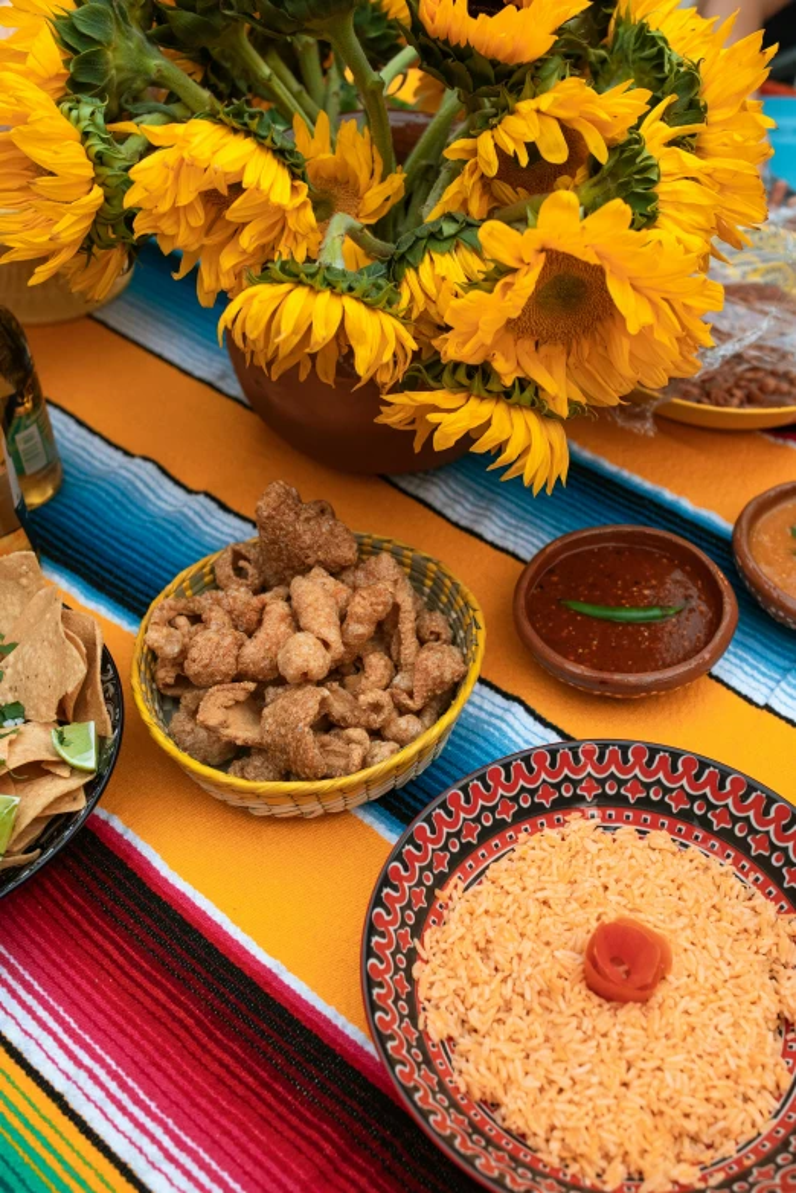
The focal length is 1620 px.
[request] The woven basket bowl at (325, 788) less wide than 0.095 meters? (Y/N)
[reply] N
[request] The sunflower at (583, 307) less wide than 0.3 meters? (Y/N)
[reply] Y
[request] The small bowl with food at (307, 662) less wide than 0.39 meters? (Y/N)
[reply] Y
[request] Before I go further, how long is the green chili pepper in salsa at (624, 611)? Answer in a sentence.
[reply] In the real world, the longest dimension of the green chili pepper in salsa at (624, 611) is about 0.08 meters.
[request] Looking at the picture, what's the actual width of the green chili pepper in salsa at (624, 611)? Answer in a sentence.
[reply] The real-world width of the green chili pepper in salsa at (624, 611) is close to 0.01 meters.
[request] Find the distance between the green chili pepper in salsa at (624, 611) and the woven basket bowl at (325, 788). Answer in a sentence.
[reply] As the crow flies, the green chili pepper in salsa at (624, 611) to the woven basket bowl at (325, 788) is 0.27 meters.
